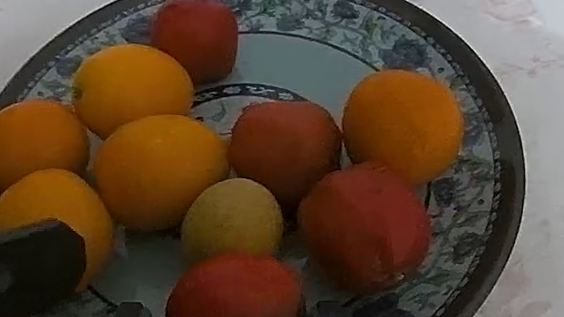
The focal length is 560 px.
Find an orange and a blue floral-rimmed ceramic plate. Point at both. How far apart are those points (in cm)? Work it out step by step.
Orange: pixel (401, 116), depth ≈ 14.2 cm
Blue floral-rimmed ceramic plate: pixel (315, 33), depth ≈ 20.8 cm
Difference in the image plane ≈ 4.1 cm
Depth difference = 20.8 - 14.2 = 6.6 cm
Distance = √(difference in the image plane² + depth difference²) = √(4.1² + 6.6²) = 7.8 cm
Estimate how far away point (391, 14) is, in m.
0.197
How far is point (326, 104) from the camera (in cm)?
18.9
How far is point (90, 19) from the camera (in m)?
0.210
